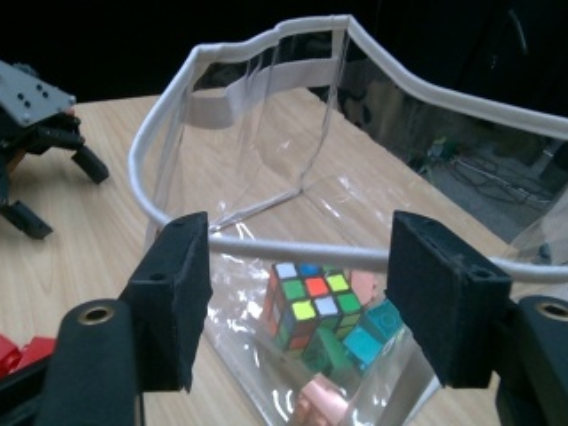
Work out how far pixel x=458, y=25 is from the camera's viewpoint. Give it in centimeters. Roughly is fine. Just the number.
135
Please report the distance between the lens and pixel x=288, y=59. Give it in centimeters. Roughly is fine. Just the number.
33
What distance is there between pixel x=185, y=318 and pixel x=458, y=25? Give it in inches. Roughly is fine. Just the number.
61
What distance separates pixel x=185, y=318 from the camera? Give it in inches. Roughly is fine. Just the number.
3
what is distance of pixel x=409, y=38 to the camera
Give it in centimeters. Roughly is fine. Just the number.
144
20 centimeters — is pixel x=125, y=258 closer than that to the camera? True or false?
False.
